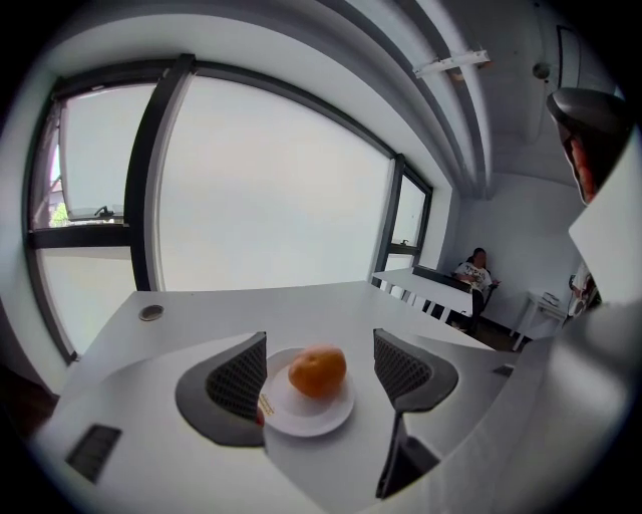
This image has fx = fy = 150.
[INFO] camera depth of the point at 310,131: 73.6 cm
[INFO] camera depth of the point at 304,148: 75.4 cm
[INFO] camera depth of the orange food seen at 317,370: 15.6 cm
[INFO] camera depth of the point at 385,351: 7.2 cm
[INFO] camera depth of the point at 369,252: 133.8 cm
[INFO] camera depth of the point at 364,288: 64.6 cm
